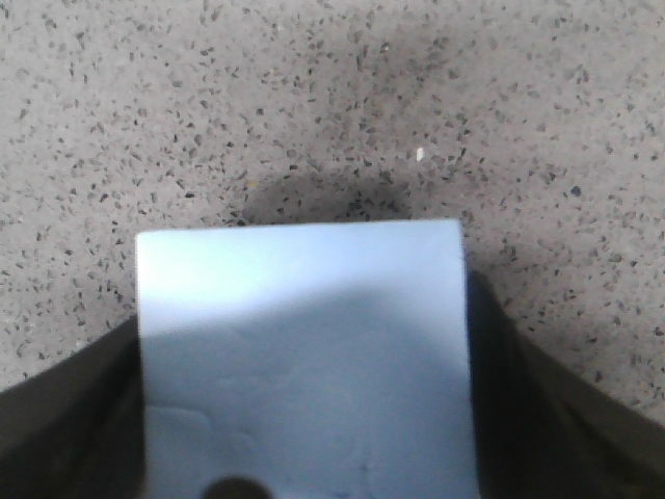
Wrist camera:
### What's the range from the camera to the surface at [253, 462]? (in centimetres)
9.0cm

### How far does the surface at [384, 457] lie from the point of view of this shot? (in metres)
0.090m

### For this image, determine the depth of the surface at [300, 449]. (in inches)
3.5in

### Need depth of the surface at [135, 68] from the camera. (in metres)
0.155m

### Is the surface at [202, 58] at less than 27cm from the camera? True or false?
True

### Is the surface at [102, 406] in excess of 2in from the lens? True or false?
True

